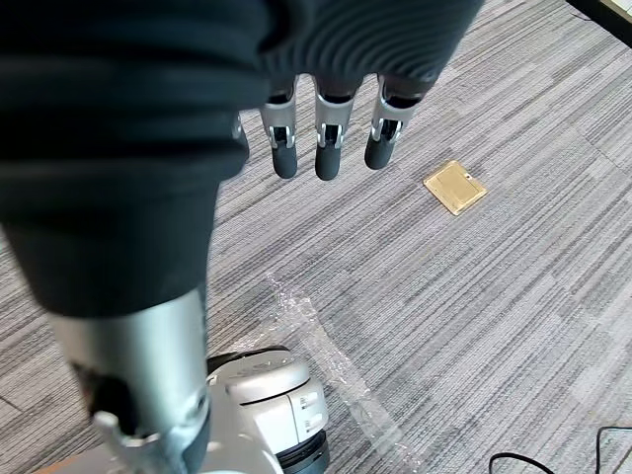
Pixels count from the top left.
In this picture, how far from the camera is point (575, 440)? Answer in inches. Roughly 23.8 inches.
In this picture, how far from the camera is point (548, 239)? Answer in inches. Roughly 29.5 inches.
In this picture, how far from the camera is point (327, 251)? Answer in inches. Roughly 27.5 inches.
